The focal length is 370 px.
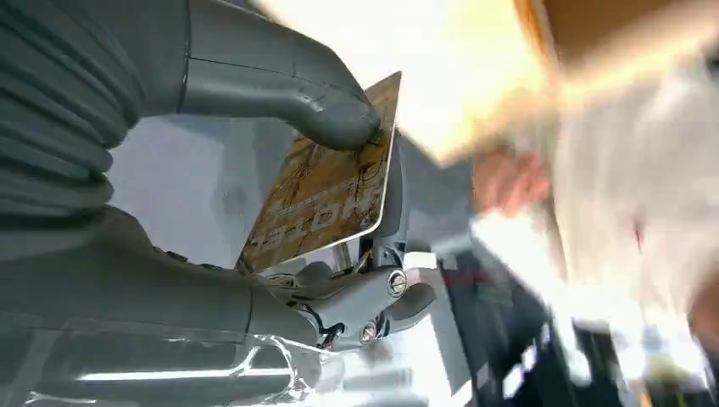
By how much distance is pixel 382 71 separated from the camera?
335 mm

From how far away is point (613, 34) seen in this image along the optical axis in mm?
169
